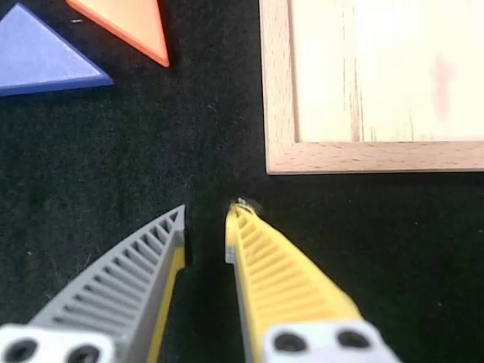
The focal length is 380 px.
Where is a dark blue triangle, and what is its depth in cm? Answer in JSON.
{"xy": [23, 58], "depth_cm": 13.9}
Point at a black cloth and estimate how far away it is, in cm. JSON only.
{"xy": [56, 174], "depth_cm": 14.2}
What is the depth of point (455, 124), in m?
0.14
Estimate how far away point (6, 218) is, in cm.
14.1
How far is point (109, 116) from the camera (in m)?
0.14
